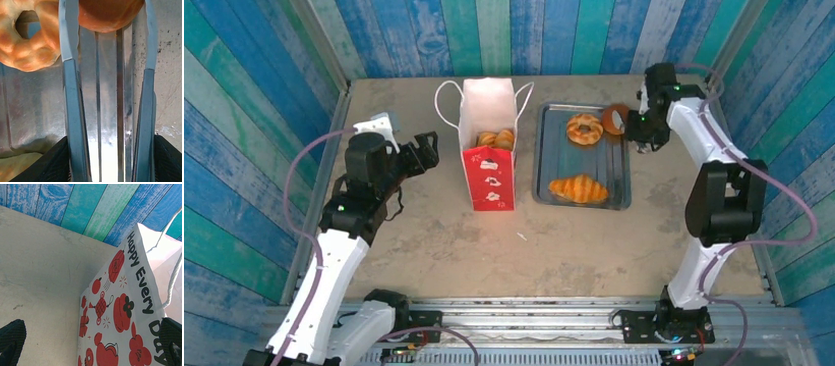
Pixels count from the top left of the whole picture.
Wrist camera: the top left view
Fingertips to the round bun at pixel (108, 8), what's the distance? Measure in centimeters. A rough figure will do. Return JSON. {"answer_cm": 11}
